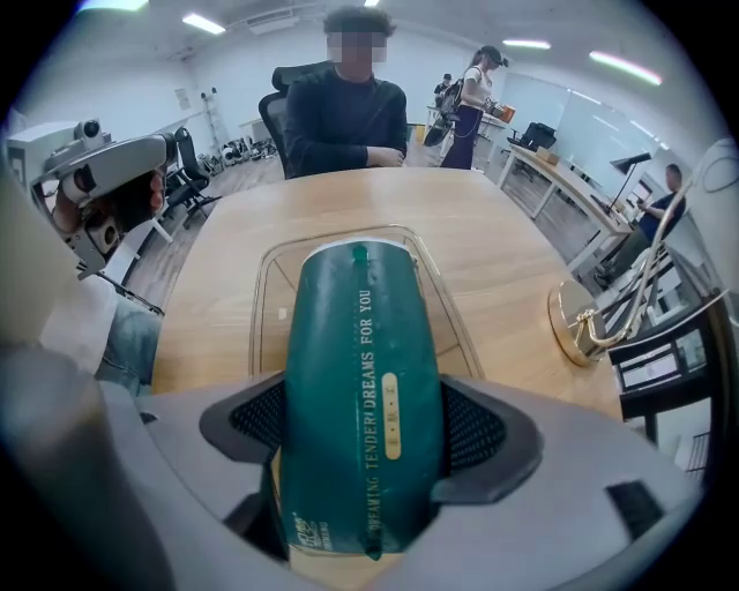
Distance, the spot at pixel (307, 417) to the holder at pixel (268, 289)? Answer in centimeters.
They're about 21.9 centimeters apart.
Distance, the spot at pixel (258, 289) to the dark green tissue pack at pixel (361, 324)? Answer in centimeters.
They're about 22.8 centimeters apart.
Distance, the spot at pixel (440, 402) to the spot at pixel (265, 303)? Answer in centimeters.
They're about 23.7 centimeters apart.
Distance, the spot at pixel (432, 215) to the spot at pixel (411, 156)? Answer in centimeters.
They're about 320.8 centimeters apart.
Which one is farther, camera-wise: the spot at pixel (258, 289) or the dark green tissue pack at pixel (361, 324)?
The spot at pixel (258, 289) is deeper.
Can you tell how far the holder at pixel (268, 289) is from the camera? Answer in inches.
About 9.3 inches.
